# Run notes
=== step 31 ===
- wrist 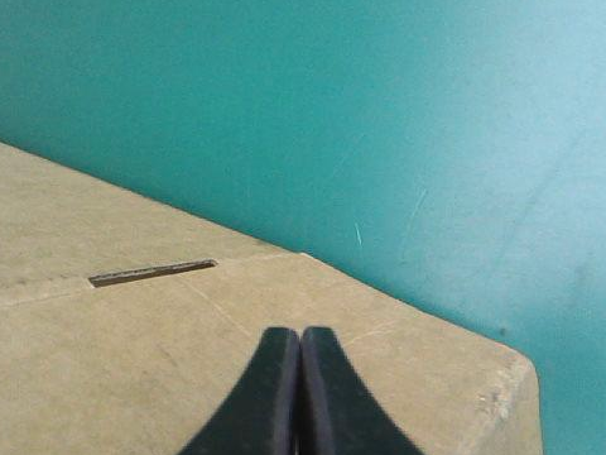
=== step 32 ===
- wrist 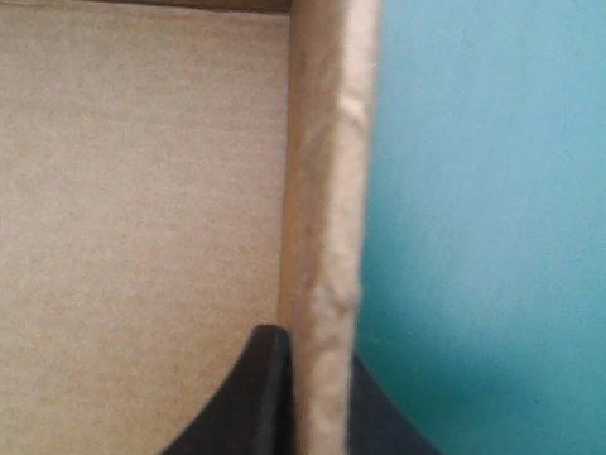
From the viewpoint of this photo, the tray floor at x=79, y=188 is 0.173 metres away.
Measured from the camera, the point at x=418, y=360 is 0.164 metres away.
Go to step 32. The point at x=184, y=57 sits 0.166 metres from the camera.
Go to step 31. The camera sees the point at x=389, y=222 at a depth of 0.288 metres.
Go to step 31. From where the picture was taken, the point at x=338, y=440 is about 0.081 metres away.
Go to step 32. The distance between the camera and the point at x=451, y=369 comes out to 0.163 metres.
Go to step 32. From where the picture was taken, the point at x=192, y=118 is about 0.168 metres away.
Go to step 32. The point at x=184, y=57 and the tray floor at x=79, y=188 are 0.047 metres apart.
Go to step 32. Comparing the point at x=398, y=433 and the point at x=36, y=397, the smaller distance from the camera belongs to the point at x=398, y=433.
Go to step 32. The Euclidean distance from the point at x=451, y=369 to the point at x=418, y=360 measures 0.009 metres.
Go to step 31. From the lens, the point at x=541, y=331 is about 0.256 metres away.
